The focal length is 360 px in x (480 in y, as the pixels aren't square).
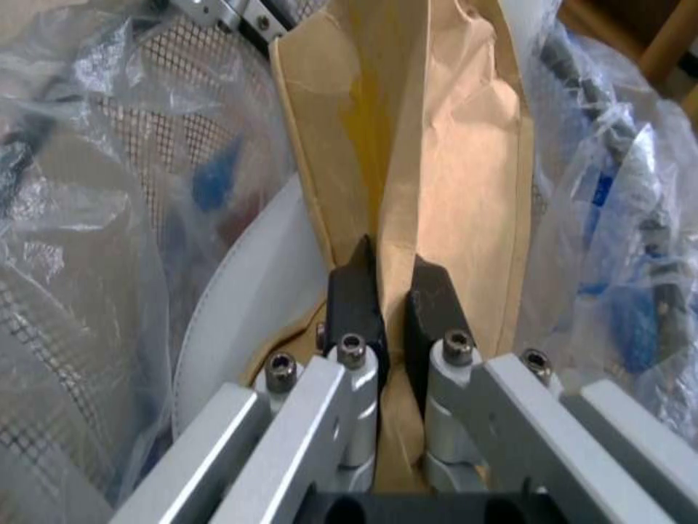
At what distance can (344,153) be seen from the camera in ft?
0.476

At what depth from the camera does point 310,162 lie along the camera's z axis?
0.147 metres

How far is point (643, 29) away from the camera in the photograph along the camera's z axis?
49.67 inches

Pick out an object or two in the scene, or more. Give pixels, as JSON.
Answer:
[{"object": "white slipper", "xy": [240, 291]}]

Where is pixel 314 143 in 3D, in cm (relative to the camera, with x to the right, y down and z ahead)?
(-1.5, -3.7, 14.7)

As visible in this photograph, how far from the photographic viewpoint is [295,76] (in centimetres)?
14.6

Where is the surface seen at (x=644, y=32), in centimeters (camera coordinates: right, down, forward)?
(104.4, -60.8, 125.5)

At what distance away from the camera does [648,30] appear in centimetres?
125.6

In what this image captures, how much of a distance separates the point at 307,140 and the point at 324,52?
2.7 cm

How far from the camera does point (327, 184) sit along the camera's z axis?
0.145 m

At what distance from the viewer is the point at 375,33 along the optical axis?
5.06 inches

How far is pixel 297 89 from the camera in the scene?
146mm
